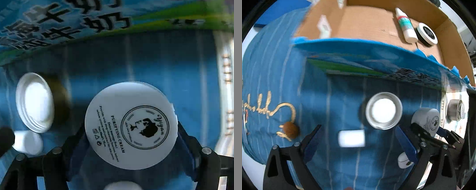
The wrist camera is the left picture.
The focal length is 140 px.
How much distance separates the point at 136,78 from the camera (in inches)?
4.72

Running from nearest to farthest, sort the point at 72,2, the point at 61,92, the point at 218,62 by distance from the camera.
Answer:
the point at 72,2 < the point at 218,62 < the point at 61,92

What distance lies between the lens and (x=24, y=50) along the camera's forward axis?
0.124 meters

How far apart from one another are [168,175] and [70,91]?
0.136 metres

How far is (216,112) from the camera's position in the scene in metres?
0.104

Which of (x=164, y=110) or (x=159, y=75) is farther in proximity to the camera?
(x=159, y=75)

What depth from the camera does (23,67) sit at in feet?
0.502

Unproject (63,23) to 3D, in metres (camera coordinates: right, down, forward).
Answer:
(-0.040, -0.051, 0.084)

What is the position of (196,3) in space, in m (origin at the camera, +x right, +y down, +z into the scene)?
(0.048, -0.057, 0.060)

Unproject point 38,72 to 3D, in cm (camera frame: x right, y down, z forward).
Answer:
(-9.7, -2.6, 14.6)

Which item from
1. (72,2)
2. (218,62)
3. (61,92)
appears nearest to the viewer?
(72,2)

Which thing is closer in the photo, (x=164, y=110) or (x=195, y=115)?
(x=164, y=110)

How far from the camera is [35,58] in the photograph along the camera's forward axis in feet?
0.478

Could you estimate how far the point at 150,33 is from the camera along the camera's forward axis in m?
0.112

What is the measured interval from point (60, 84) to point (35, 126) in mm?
60

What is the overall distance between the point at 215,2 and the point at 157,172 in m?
0.158

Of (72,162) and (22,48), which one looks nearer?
(72,162)

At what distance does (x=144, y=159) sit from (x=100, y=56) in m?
0.096

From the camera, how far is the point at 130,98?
0.082m

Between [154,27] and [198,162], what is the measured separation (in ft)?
0.356

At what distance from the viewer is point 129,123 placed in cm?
8.5

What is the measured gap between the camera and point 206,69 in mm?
103

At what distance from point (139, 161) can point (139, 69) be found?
0.076 metres
